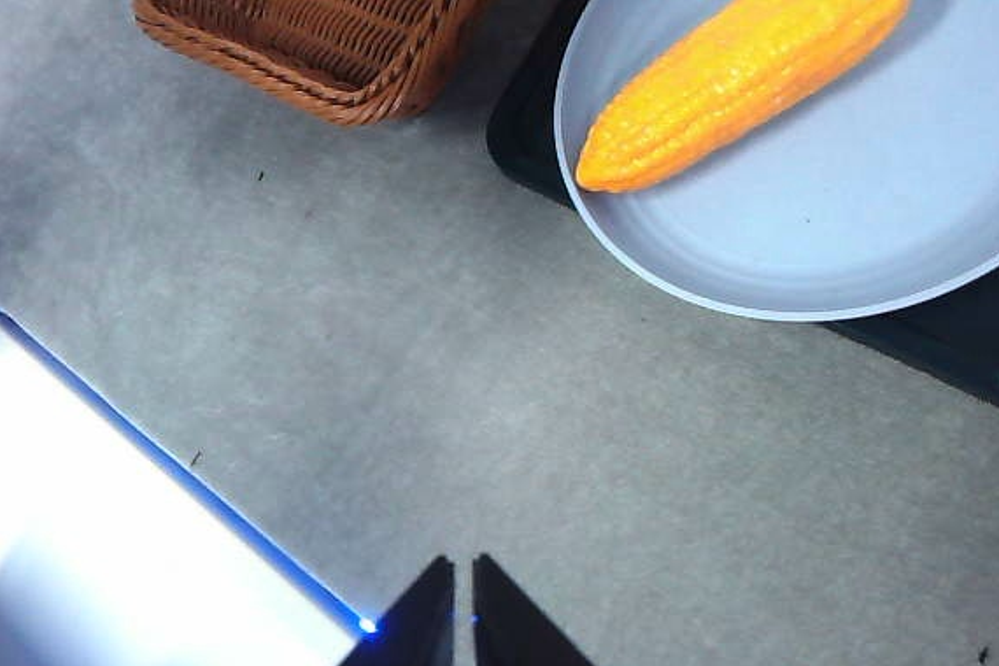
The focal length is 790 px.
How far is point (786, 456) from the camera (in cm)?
30.0
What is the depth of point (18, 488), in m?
0.459
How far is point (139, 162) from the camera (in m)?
0.484
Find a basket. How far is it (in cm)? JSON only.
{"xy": [358, 48], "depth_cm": 42.1}
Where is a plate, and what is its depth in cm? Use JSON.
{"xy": [856, 207], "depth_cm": 30.5}
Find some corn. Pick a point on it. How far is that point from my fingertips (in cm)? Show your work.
Where the fingertips would meet: at (465, 578), depth ≈ 12.3 cm
Corn: at (801, 27), depth ≈ 28.3 cm
Forward = object depth − fingertip depth = 28.3 − 12.3 = 16.0 cm
Right of the fingertips ≈ 12.1 cm
Down from the fingertips ≈ -15.8 cm
Total distance = √(forward² + right² + down²) = √(16.0² + 12.1² + (-15.8)²) = 25.5 cm
